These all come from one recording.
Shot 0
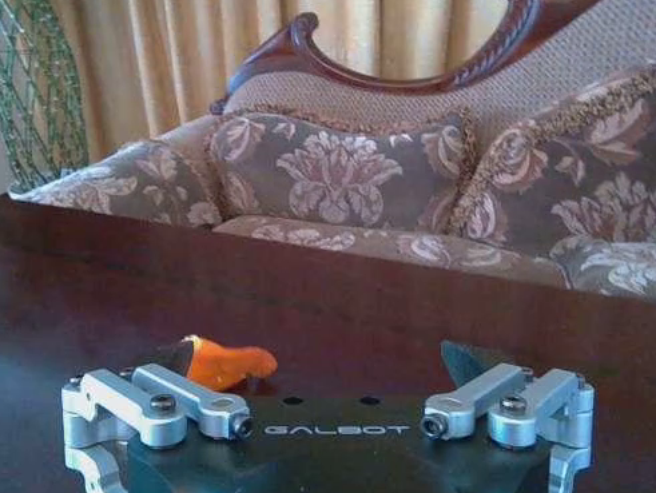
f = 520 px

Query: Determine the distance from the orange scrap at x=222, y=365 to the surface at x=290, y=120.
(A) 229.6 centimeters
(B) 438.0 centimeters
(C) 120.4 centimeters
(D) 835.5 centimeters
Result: (C)
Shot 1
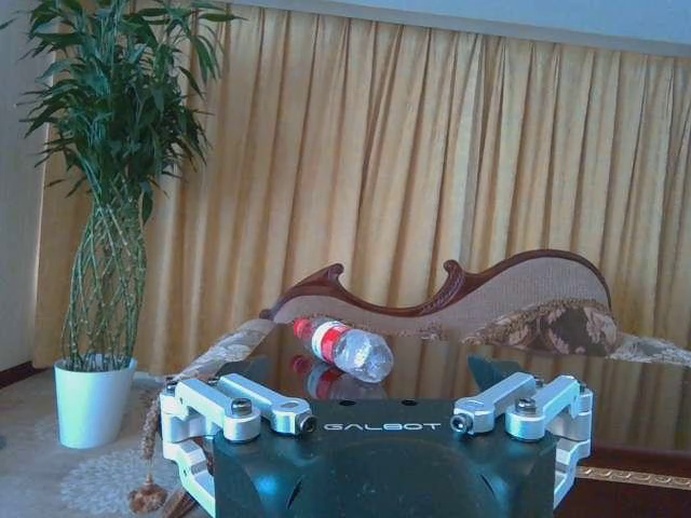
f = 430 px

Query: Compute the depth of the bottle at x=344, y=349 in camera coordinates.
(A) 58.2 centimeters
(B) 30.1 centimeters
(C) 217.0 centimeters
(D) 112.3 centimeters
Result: (A)
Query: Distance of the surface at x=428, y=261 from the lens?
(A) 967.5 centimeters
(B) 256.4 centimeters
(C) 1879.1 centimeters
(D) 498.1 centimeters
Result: (B)
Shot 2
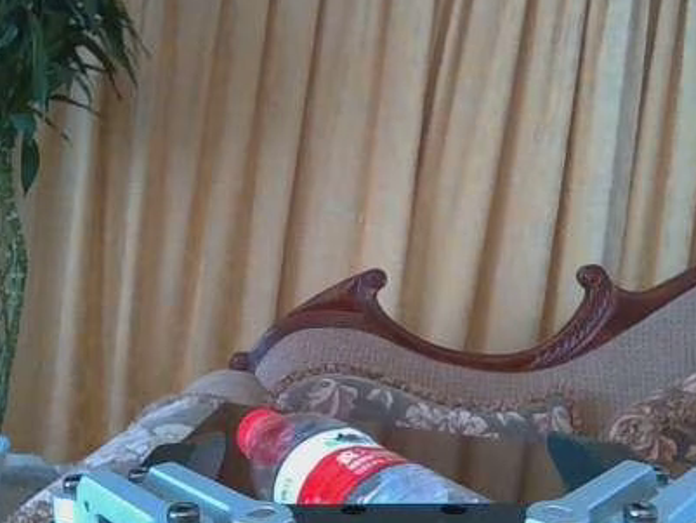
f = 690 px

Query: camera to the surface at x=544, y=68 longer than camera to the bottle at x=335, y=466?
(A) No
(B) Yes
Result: (B)
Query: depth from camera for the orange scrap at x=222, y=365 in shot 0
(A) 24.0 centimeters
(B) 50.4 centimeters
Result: (A)
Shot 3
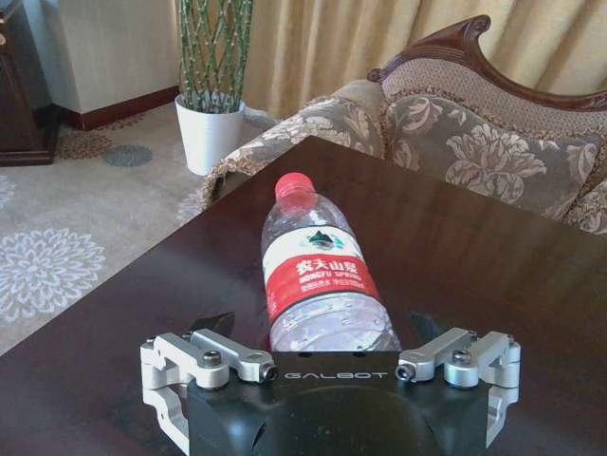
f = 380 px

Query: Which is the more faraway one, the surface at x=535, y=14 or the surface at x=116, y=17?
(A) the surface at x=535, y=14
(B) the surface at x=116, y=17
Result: (B)
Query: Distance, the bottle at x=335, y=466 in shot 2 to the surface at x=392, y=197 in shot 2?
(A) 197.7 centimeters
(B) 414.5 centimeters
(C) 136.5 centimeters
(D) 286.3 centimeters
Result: (A)
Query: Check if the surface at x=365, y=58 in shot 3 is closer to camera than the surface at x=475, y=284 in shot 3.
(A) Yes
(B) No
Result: (B)
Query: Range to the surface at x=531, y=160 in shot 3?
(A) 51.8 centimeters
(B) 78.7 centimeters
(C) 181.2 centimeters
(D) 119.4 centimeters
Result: (D)
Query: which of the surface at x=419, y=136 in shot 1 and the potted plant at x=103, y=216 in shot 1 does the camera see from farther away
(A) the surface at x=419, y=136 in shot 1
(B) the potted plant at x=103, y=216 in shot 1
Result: (A)
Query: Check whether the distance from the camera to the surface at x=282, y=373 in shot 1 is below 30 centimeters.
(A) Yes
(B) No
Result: (B)
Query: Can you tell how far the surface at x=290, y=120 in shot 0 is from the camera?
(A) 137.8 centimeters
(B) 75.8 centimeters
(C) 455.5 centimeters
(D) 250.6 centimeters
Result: (A)
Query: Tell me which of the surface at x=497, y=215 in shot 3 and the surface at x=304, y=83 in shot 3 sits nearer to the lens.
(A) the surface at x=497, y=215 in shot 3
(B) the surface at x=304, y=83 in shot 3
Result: (A)
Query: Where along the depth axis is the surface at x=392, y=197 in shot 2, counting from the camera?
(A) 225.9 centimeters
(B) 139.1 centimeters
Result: (A)
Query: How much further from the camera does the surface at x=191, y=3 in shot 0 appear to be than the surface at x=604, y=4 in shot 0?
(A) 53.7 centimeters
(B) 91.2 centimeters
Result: (B)
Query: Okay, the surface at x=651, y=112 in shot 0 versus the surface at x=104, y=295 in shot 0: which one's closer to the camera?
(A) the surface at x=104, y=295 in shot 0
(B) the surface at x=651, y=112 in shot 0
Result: (A)
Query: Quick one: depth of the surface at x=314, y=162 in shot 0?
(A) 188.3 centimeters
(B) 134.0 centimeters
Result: (B)
